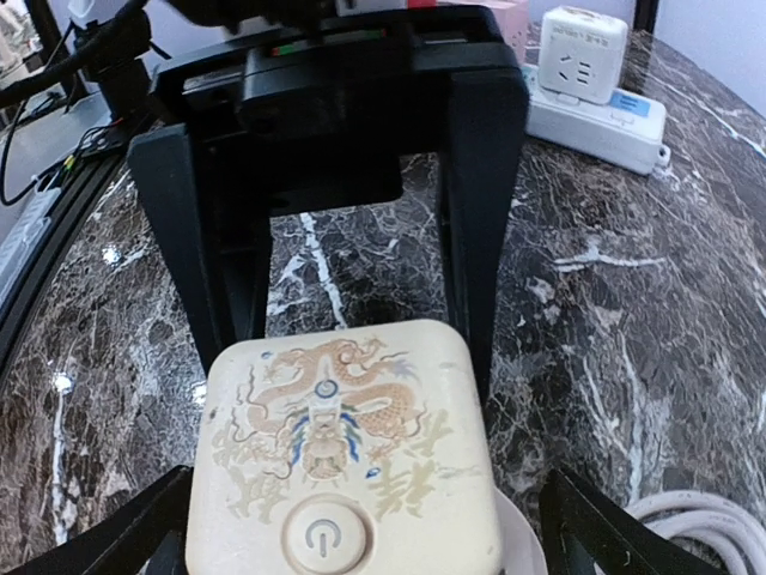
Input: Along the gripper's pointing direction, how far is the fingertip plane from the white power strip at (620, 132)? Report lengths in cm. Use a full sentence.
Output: For the fingertips to be even with the white power strip at (620, 132), the arm must advance 18.6 centimetres.
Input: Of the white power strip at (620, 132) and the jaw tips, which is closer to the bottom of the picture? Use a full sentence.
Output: The jaw tips are nearer the bottom of the picture than the white power strip at (620, 132).
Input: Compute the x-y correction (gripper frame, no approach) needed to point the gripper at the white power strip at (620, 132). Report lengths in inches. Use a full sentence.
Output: In the gripper's frame, pointing the fingers straight at the white power strip at (620, 132) calls for a shift of 6.5 inches right and 3.3 inches up.
